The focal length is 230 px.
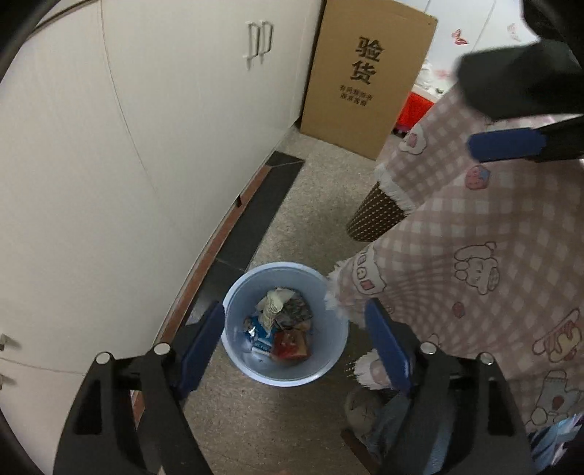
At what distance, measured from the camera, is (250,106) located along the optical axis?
0.531 metres

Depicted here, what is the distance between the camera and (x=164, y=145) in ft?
1.027

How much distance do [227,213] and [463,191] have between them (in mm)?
691

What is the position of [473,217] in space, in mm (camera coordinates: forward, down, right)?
(144, -22, 151)

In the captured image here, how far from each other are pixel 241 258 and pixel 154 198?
0.412 m

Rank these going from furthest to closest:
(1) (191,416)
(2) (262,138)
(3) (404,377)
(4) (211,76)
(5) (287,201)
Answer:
1. (5) (287,201)
2. (2) (262,138)
3. (1) (191,416)
4. (4) (211,76)
5. (3) (404,377)

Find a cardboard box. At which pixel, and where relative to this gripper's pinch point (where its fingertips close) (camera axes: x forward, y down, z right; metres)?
(365, 73), offset (0.583, -0.757, 0.301)

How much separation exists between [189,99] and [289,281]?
0.431 metres

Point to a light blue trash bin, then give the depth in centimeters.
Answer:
(233, 314), 44.7 centimeters

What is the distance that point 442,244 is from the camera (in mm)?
179

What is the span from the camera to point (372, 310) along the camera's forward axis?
10.2 cm

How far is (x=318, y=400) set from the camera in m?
0.548

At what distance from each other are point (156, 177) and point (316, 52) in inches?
34.08

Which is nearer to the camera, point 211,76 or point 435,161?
point 435,161

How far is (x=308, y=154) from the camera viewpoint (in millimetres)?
1010

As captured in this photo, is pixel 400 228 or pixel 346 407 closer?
pixel 400 228

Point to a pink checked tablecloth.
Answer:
(492,255)

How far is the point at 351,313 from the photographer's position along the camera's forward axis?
387mm

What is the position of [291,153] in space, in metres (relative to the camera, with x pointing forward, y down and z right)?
(0.997, -0.428, -0.014)

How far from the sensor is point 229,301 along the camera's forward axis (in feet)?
1.344

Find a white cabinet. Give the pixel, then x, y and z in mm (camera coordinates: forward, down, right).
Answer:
[109,164], at (215, -109, -253)
